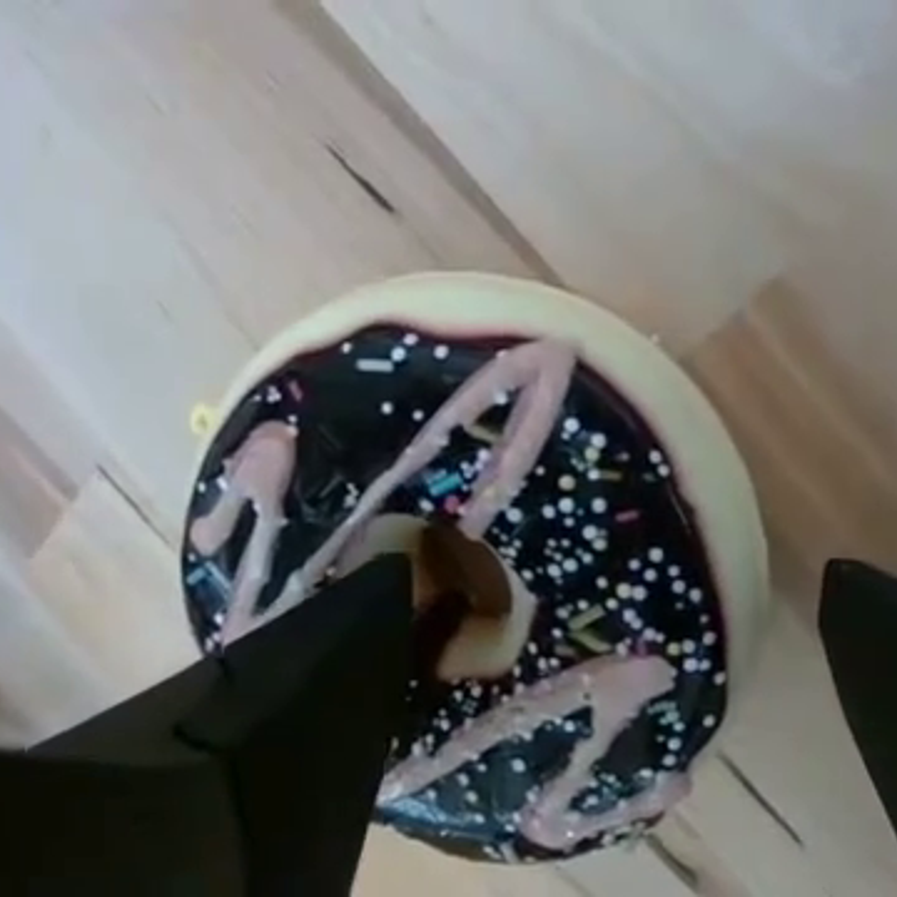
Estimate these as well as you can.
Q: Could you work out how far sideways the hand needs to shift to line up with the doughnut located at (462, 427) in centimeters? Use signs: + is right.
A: -2.0
